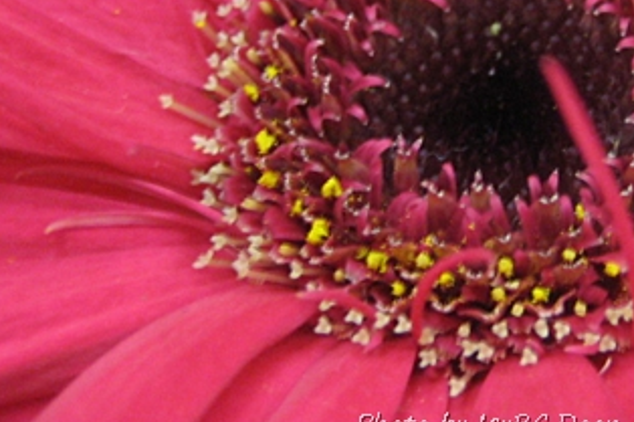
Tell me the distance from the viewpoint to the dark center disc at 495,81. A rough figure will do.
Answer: 8 cm.
